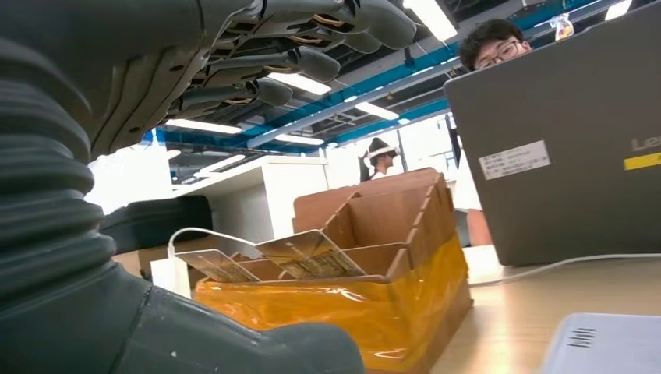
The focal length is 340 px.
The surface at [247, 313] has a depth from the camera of 25.6 centimetres.
